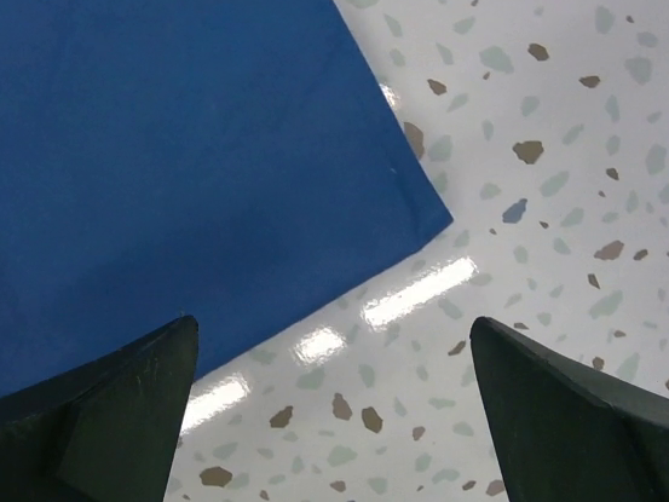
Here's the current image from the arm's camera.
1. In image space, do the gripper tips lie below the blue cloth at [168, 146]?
yes
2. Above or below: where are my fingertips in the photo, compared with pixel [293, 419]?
above
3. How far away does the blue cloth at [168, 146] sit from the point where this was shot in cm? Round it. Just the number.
28
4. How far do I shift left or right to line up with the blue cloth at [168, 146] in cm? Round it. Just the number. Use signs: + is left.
+10
